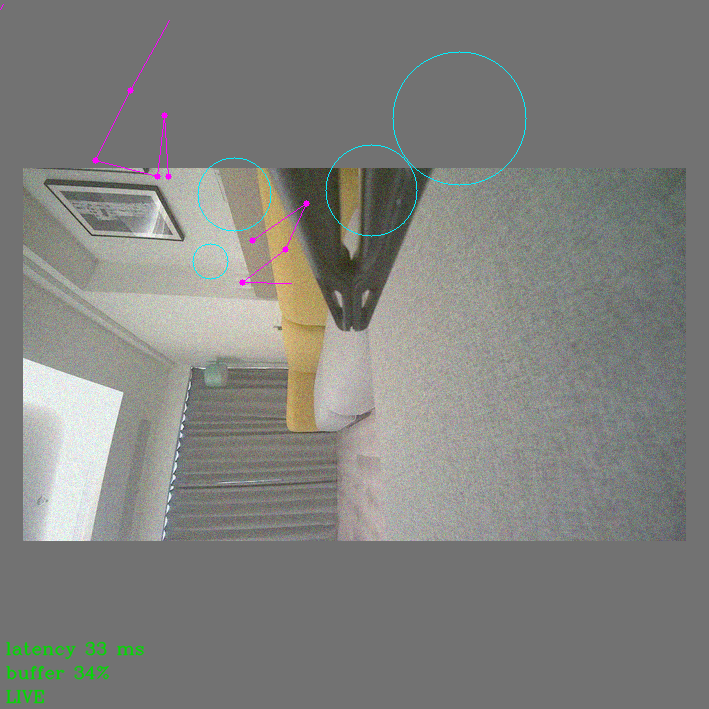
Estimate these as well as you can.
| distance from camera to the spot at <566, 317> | 117mm |
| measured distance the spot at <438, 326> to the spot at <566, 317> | 109mm |
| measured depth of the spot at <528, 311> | 137mm |
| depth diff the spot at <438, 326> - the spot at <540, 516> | 103mm |
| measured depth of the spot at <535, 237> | 135mm |
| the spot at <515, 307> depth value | 145mm |
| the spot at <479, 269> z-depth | 176mm |
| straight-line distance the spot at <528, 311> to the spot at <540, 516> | 105mm |
